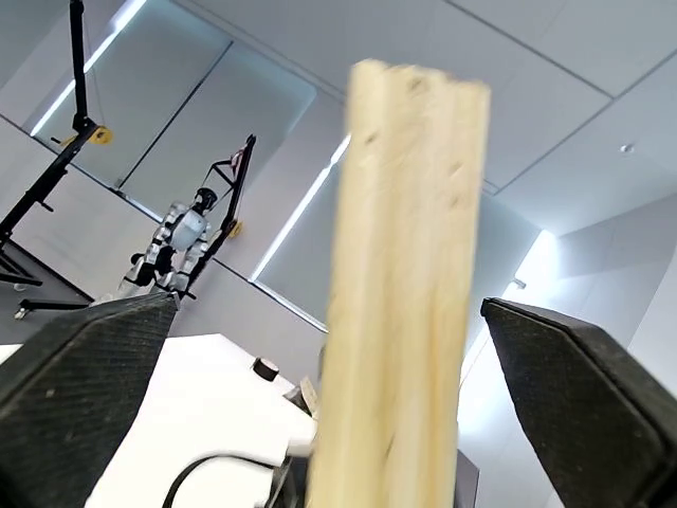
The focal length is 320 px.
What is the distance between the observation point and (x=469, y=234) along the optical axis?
10.1cm

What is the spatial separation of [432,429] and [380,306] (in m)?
0.040

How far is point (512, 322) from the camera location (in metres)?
0.085

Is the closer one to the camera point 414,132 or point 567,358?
point 567,358

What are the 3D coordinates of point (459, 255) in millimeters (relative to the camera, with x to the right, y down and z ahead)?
(37, -7, 98)

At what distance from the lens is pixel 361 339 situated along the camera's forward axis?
9.9 cm

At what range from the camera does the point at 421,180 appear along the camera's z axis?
100mm

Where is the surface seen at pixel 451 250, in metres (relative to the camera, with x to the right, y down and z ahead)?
(0.034, -0.008, 0.098)

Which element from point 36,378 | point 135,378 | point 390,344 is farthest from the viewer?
point 390,344

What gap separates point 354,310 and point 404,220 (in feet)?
0.104

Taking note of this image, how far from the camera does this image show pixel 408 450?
0.097 m

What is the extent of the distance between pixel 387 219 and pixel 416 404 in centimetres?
5.8

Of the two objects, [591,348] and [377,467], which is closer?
[591,348]

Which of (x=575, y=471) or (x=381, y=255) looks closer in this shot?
(x=575, y=471)

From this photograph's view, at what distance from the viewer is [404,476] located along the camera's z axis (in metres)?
0.096

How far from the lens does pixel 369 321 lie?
100 mm

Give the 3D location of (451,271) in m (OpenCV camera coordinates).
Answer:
(0.034, -0.002, 0.097)

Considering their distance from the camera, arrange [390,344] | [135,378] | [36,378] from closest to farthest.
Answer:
[36,378]
[135,378]
[390,344]

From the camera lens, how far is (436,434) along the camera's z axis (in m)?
0.099

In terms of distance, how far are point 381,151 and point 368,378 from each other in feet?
0.231

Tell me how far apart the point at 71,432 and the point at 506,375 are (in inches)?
3.81

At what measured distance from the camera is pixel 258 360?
124.1 cm

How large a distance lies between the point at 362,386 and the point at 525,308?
51mm
